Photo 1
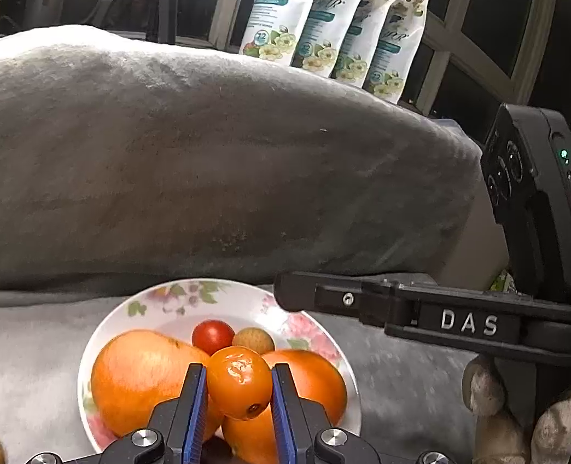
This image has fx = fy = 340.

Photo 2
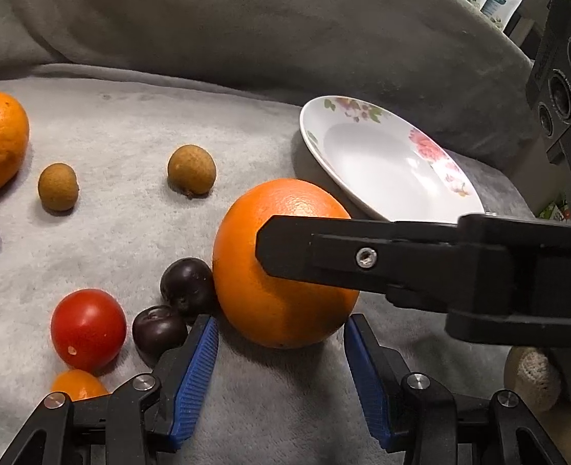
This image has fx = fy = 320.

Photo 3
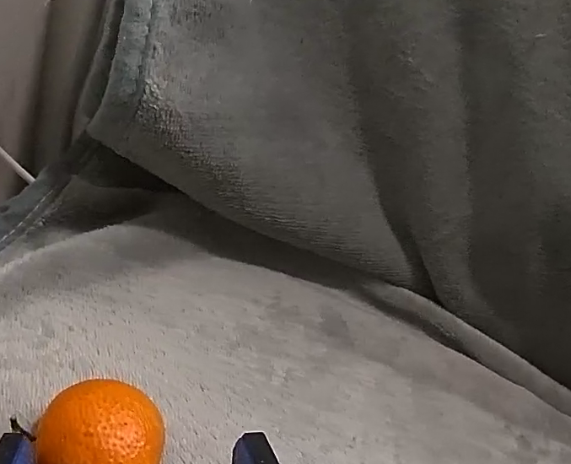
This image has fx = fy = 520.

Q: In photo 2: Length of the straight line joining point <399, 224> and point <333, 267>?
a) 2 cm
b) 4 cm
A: a
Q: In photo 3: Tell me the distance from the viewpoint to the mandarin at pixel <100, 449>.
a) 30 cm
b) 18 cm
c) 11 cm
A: c
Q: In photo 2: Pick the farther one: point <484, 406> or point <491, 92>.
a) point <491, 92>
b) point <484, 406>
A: a
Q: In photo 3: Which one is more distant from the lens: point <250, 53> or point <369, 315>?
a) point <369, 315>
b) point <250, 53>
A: a
